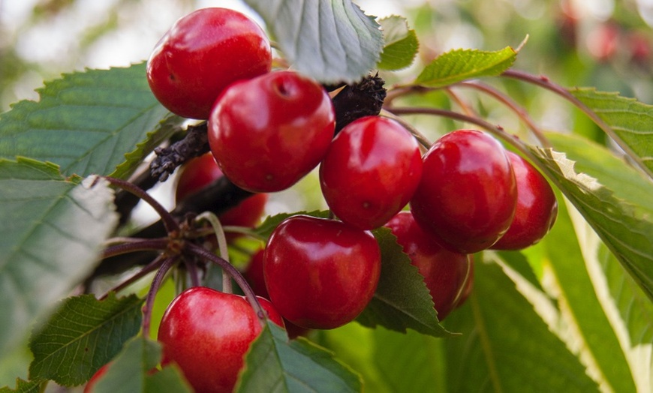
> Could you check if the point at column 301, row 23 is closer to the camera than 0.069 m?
No
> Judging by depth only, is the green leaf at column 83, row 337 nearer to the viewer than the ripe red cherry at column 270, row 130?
No
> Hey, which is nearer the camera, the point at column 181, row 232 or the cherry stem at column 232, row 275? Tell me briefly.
the cherry stem at column 232, row 275
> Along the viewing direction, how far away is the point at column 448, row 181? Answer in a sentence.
I'd estimate 0.175 m.
